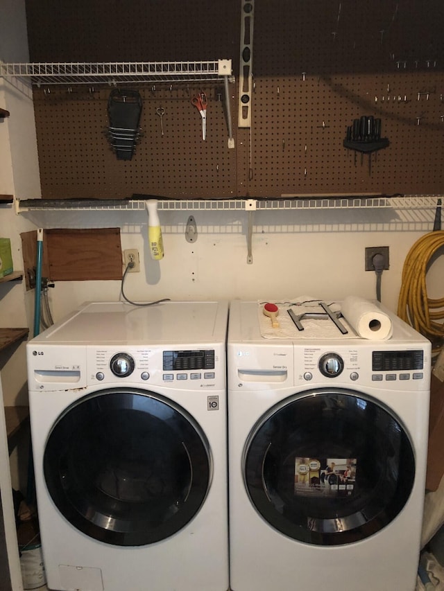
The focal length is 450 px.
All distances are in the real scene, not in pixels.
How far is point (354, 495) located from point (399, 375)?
0.46 m

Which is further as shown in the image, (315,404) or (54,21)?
(54,21)

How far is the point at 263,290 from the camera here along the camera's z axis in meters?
2.13

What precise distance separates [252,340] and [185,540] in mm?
759

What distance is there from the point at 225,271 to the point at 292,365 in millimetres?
759

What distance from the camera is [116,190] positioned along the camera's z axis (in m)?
2.05

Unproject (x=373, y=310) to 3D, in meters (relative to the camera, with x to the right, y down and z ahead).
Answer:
(0.53, 0.05, 1.55)

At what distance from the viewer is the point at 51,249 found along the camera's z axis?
2.13 meters

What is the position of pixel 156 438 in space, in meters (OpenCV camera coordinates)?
(-0.23, 0.49, 1.54)

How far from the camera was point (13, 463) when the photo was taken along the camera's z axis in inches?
78.2

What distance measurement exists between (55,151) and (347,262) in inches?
56.5

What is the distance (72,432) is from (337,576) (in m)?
1.07

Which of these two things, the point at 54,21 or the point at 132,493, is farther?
the point at 54,21

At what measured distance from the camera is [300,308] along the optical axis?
1859mm

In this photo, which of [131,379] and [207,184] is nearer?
[131,379]

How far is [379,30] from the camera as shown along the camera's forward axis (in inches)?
73.9

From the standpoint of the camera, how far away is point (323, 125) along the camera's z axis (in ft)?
6.42

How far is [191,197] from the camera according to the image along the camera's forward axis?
2041 millimetres

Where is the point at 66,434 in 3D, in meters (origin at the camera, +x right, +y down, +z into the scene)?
(-0.53, 0.48, 1.52)

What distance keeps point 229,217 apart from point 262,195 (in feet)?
0.59

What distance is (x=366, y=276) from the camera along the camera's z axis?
210 centimetres
